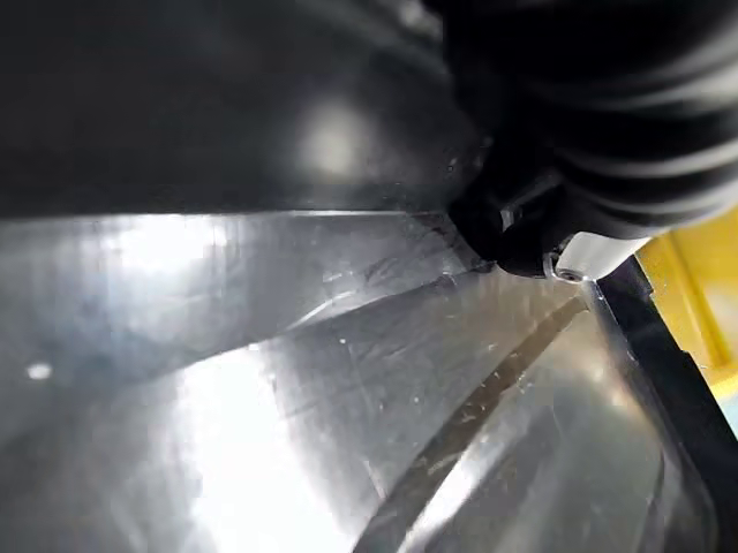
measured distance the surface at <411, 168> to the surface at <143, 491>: 10 centimeters
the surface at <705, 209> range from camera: 7 centimeters
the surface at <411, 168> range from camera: 11 centimeters
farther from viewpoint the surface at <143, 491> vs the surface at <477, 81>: the surface at <477, 81>
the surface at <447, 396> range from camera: 12 centimeters
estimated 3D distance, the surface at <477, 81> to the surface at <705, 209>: 6 centimeters
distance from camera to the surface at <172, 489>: 6 centimeters
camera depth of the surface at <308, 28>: 6 centimeters
